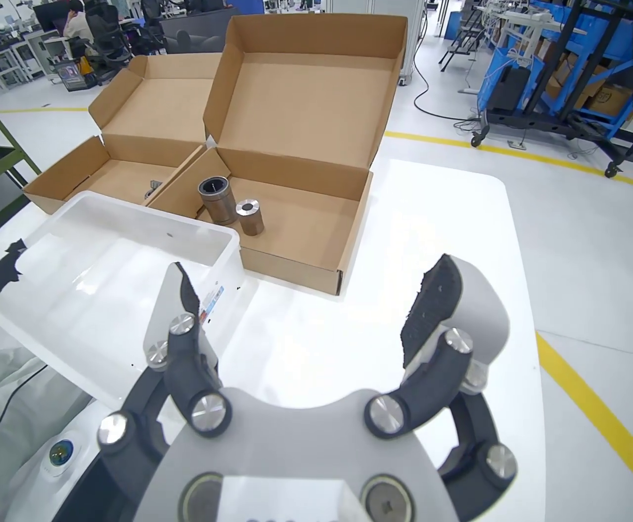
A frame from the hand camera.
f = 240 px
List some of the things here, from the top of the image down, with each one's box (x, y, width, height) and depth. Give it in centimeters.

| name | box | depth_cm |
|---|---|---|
| black office chair | [135, 0, 31, 54] | 290.8 |
| black office chair | [82, 4, 50, 78] | 267.8 |
| blue plastic bin | [444, 11, 17, 30] | 312.2 |
| open cardboard box | [149, 14, 258, 281] | 42.7 |
| blue plastic bin | [477, 47, 66, 64] | 165.3 |
| open cardboard box | [24, 53, 197, 160] | 53.8 |
| metal cylinder | [198, 176, 40, 49] | 37.2 |
| white plastic bin | [0, 192, 244, 217] | 35.0 |
| metal cylinder | [236, 199, 29, 37] | 37.1 |

